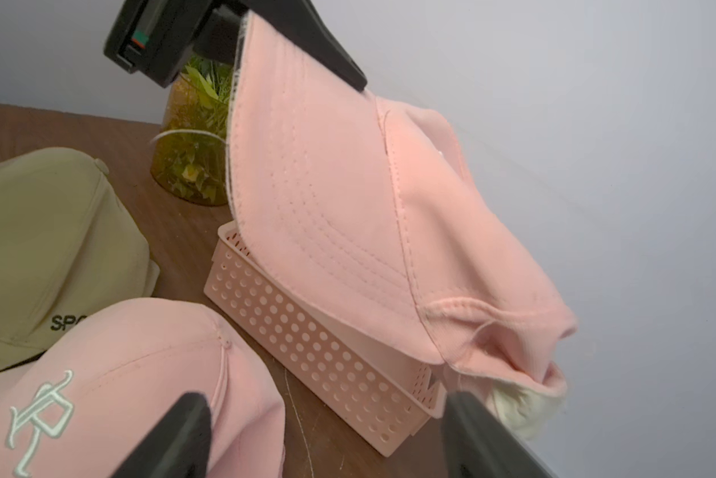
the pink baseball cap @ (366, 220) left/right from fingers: 22 mm right
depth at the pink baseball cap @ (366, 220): 162 mm
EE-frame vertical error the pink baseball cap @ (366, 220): 6 mm up
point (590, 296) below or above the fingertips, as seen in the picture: above
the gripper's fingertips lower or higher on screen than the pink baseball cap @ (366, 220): lower
